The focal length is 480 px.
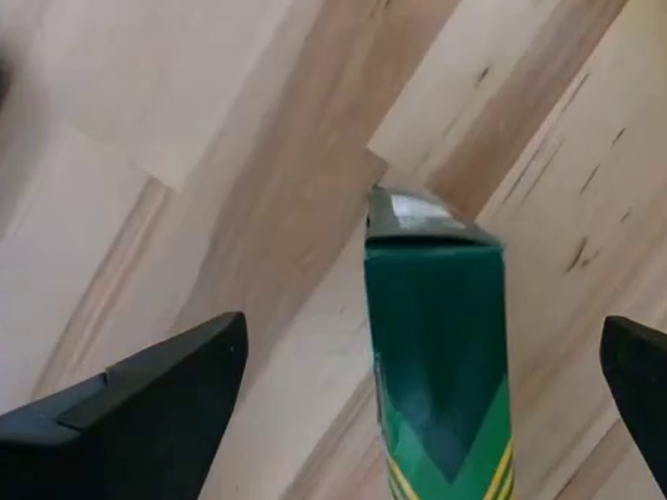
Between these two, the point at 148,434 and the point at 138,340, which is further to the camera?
the point at 138,340

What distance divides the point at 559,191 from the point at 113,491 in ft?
0.493

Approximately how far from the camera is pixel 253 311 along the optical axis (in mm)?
177

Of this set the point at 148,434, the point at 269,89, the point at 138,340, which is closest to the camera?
the point at 148,434

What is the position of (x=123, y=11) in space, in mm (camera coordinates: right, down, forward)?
(-67, -77, 163)

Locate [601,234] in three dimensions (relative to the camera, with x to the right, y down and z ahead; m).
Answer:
(0.094, -0.006, 0.159)

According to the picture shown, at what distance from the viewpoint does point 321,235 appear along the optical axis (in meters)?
0.169

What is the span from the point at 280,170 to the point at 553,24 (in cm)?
10.2

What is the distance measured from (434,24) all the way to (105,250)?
136 millimetres

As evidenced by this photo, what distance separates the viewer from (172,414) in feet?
0.258

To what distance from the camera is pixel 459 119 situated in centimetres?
15.7

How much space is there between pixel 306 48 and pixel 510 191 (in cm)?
8.3

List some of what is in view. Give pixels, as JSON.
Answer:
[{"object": "crayon box", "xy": [435, 373]}]

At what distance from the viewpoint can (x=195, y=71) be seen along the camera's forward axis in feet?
0.538

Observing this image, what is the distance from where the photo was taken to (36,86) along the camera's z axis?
0.170m

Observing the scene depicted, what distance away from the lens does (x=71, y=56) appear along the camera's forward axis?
0.549 feet

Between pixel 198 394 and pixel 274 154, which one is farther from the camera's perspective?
pixel 274 154

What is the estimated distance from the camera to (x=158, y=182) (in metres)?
0.172
